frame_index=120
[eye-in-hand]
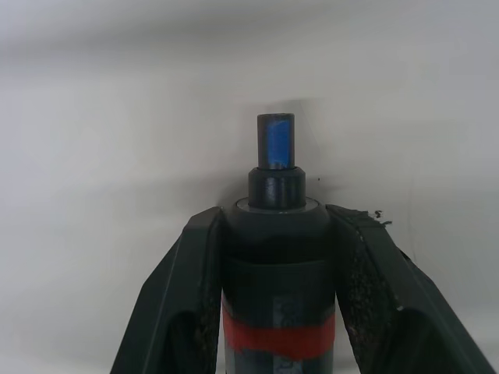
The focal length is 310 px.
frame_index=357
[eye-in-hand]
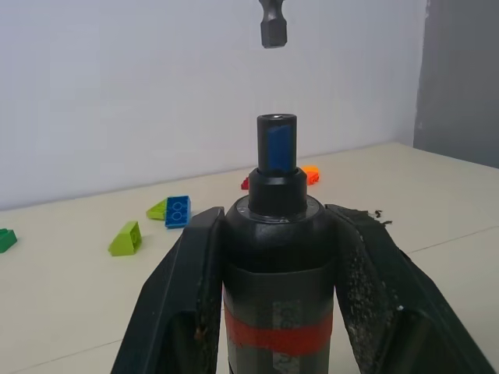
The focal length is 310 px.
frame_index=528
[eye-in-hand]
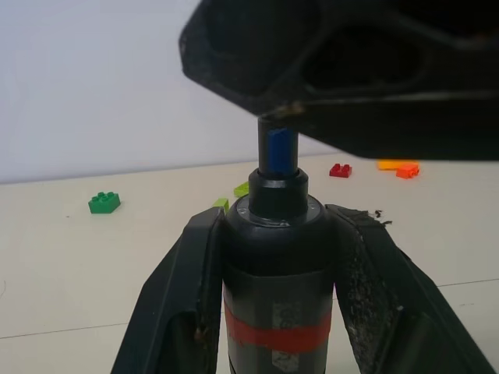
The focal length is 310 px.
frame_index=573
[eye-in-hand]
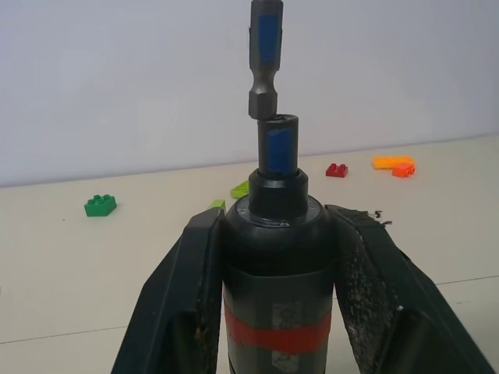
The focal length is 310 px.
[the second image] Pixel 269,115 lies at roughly 0.080 m from the camera.
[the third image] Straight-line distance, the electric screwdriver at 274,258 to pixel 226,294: 0.024 m.
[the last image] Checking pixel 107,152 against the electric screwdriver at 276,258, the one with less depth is the electric screwdriver at 276,258.
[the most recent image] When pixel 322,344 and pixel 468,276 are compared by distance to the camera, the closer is pixel 322,344.
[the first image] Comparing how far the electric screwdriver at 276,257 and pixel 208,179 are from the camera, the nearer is the electric screwdriver at 276,257.
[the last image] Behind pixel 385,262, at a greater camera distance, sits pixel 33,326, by 0.220 m.
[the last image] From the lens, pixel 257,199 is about 0.083 m away.
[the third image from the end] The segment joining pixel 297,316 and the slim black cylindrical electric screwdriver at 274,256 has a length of 0.018 m.
